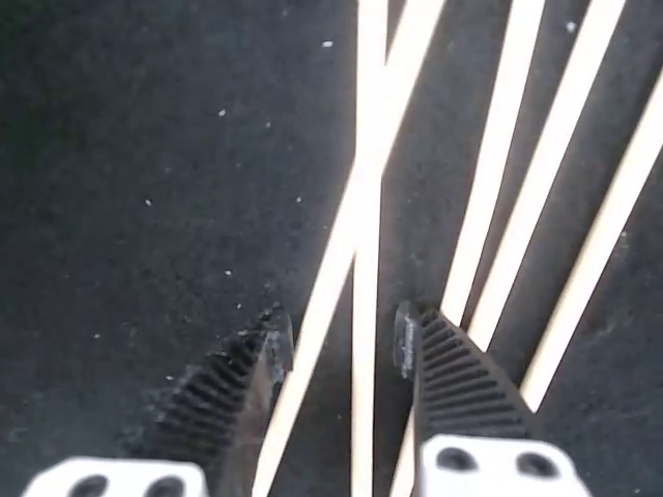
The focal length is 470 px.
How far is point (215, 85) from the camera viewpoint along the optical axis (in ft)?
0.345

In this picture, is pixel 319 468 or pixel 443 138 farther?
pixel 319 468

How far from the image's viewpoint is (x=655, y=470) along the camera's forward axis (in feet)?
0.502

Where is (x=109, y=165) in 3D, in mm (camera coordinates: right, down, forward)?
(-51, -18, 111)

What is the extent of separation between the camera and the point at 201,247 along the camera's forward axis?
0.120m

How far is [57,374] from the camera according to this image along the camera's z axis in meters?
0.133

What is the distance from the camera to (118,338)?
12.9 cm

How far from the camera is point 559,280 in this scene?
12.5 cm

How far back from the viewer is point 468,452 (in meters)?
0.075

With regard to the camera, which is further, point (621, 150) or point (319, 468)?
point (319, 468)

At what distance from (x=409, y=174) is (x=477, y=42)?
3.2 centimetres

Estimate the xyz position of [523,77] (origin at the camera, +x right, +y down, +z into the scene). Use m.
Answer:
(0.044, -0.037, 0.106)

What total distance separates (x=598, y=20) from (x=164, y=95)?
0.097 metres

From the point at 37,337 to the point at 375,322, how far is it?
0.092 m

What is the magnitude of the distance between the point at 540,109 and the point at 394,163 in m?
0.035

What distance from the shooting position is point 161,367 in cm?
13.3
